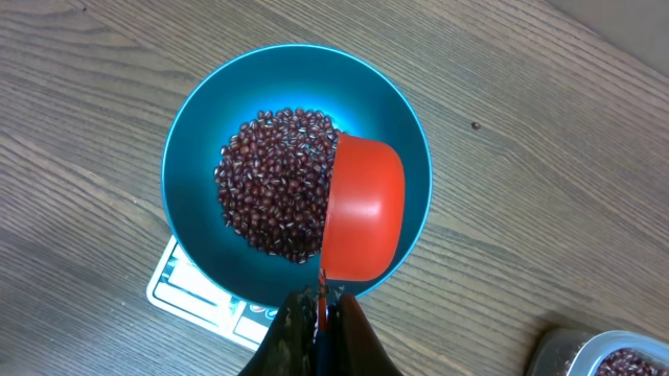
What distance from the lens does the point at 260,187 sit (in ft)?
0.84

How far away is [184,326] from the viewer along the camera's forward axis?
0.960ft

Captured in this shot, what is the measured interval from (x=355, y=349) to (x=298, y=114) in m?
0.23

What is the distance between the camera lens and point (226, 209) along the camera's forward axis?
253 mm

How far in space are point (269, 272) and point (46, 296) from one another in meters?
0.20

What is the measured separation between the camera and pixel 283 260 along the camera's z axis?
26.0cm

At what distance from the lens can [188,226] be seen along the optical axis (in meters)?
0.21

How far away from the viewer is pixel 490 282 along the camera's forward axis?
327 mm

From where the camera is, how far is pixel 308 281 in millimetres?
243

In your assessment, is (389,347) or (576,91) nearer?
(389,347)

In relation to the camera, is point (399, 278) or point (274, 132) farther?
point (399, 278)

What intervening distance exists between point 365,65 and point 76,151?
0.844ft

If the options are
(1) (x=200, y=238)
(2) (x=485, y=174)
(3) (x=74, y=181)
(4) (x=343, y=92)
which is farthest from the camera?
(2) (x=485, y=174)

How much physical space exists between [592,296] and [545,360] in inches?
3.59

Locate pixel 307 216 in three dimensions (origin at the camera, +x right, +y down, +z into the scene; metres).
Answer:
(-0.018, 0.023, 0.260)

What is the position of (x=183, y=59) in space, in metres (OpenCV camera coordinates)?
(-0.134, -0.115, 0.305)

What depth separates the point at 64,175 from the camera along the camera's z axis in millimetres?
288

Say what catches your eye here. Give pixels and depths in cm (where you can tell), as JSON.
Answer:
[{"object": "red scoop", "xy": [363, 209]}, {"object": "deep blue bowl", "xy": [188, 136], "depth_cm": 21.8}]
